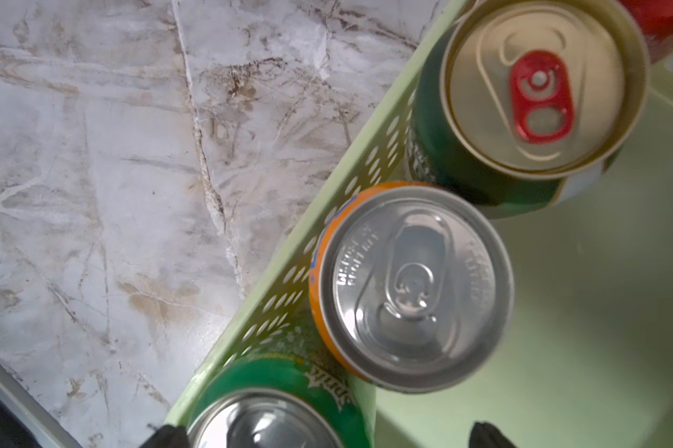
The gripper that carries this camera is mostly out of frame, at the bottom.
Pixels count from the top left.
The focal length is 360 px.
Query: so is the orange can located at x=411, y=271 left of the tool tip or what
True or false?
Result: False
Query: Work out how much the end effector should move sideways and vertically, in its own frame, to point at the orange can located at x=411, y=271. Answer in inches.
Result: 0.9 inches right, then 1.4 inches up
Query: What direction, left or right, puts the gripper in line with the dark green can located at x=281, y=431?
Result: Left
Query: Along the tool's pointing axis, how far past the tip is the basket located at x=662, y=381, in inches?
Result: 3.1 inches
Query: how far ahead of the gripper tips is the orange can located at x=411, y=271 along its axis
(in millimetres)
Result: 25 millimetres
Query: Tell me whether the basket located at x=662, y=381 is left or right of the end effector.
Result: Right
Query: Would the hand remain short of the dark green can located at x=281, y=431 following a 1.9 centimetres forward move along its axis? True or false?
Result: False
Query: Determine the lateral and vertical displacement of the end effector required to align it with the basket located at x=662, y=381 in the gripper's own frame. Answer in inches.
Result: 7.0 inches right, then 2.4 inches down
